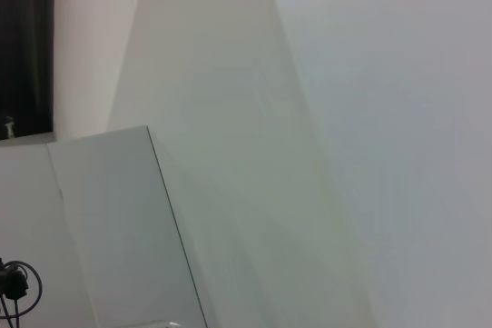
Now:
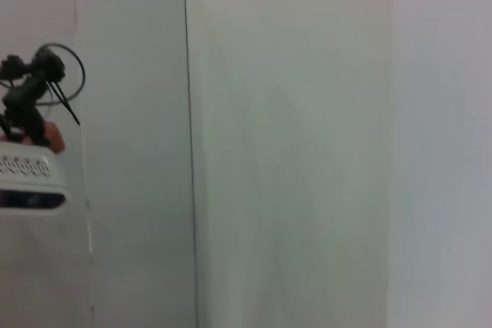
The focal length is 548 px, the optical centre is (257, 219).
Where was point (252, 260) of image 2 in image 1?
out of view
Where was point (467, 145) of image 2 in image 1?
[413, 231]
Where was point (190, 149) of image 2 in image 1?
[193, 282]
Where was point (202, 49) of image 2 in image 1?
[181, 193]
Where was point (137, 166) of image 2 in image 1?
[149, 312]
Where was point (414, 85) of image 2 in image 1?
[356, 191]
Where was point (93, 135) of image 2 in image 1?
[103, 295]
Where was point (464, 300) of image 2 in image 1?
out of view
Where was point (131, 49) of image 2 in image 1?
[119, 210]
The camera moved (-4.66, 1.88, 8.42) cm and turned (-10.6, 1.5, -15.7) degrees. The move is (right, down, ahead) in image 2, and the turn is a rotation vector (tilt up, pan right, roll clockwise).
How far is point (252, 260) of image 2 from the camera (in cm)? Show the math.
Match in image 1: out of view, so can't triangulate
Depth ≈ 121.0 cm
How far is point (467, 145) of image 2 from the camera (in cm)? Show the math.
Match in image 1: (413, 231)
Lens distortion: small
Corrected for the turn = (413, 231) rotated by (10.6, -1.5, 15.7) degrees = (403, 171)
Disparity in x = 403 - 467 = -64 px
Pixels from centre = 403 - 257 = 146 px
Depth = (focal length × move right - pixels from centre × move ahead) / disparity = (548 × (-4.66) - 146 × 8.42) / (-64) = (-2553.68 - 1229.32) / (-64) = -3783 / (-64) = 59.1 cm
